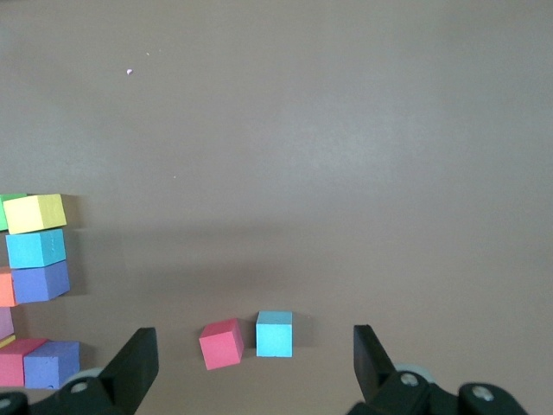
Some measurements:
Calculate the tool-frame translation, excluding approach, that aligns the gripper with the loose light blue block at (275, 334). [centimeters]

0.9 to the right and 20.1 down

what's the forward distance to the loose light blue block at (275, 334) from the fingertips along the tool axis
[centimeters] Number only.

38.7

